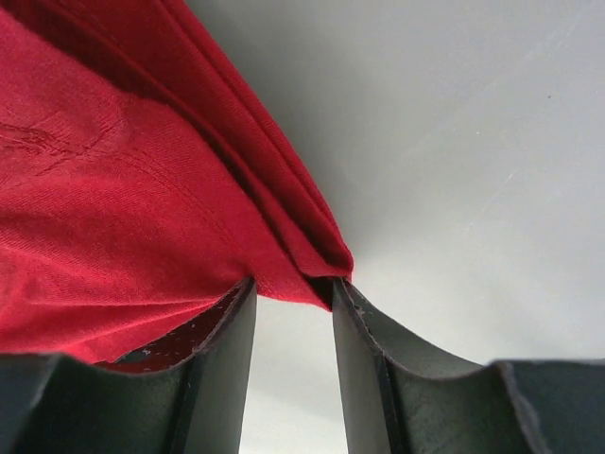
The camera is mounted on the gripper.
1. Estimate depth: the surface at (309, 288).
~14.2 centimetres
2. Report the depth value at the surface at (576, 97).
~10.8 centimetres
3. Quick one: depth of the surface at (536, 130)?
~11.5 centimetres
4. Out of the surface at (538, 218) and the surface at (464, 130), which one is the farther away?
the surface at (538, 218)
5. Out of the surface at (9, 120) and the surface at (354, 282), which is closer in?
the surface at (9, 120)
